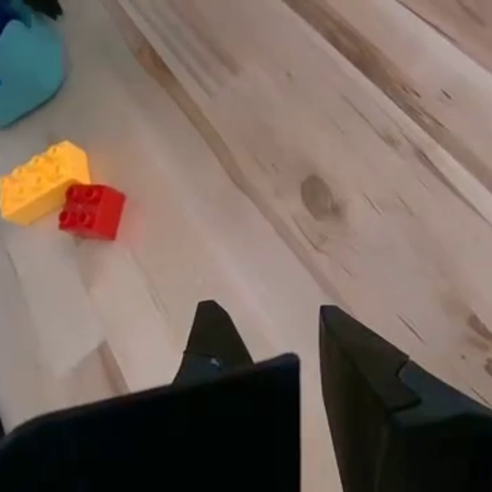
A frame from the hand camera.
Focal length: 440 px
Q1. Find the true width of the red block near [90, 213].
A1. Edge to edge, the red block near [90, 213] spans 3 cm.

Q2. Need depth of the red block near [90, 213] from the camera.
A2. The red block near [90, 213] is at a depth of 28 cm.

